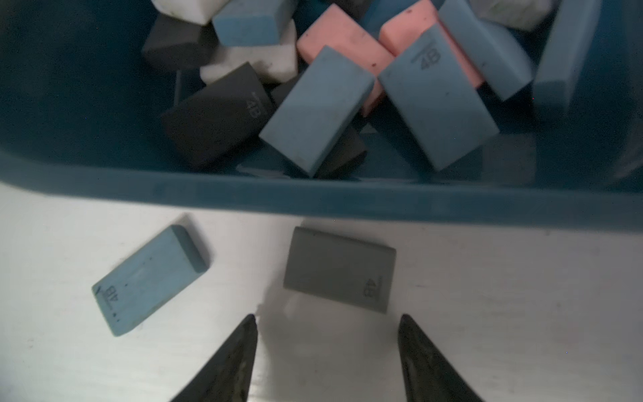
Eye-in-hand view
Increasing the gripper's distance from the blue eraser at column 434, row 96 requires a lateral move to the left.
direction to move the blue eraser at column 434, row 96 to reach the dark eraser at column 224, row 115, left or right: left
Horizontal move in the image needed to bring the teal storage box at column 85, row 99 to the dark eraser at column 224, row 115: right.
